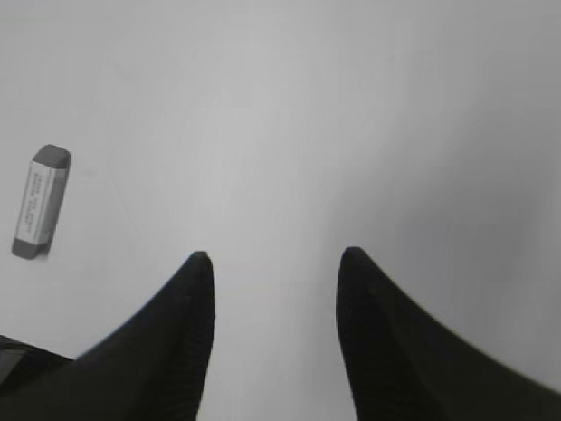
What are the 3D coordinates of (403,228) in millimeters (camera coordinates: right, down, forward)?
(65, 9, 235)

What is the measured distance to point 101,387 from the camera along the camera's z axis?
6.4 cm

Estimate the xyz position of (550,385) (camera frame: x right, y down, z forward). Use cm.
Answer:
(14.1, 9.1, 23.7)

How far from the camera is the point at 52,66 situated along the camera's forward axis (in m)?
0.24

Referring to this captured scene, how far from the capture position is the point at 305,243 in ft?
0.79

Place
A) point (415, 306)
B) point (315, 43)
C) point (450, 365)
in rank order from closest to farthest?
point (450, 365) < point (415, 306) < point (315, 43)

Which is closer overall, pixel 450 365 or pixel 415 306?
pixel 450 365

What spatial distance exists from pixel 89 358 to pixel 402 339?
0.171ft

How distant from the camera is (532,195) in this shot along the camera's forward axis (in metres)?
0.23

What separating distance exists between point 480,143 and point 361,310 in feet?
0.54

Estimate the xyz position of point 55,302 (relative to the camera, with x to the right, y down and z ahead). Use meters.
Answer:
(-0.130, 0.053, 0.262)

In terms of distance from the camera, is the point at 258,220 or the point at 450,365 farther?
the point at 258,220

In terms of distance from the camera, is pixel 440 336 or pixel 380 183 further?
pixel 380 183

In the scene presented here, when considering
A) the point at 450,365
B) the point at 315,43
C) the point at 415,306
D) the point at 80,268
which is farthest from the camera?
the point at 80,268

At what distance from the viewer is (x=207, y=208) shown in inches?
9.63

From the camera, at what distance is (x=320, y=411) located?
253 mm

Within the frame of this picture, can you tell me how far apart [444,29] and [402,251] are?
0.12 metres

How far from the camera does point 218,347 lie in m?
0.26

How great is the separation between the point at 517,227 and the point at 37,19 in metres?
0.28

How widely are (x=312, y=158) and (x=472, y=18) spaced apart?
0.347ft

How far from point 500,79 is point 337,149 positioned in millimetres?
88

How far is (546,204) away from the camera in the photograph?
0.742ft

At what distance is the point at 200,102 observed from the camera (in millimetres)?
238
